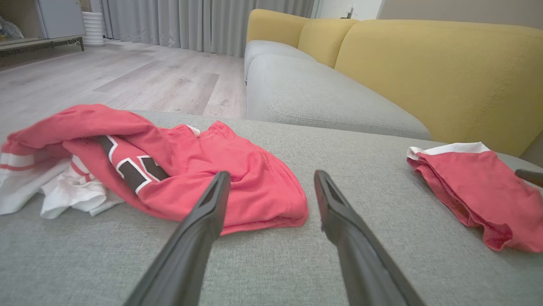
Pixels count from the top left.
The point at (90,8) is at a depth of 242 cm.
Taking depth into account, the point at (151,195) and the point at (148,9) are 385 cm apart.
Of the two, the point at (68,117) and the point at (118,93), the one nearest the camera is the point at (68,117).
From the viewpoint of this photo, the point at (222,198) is 9 cm away.
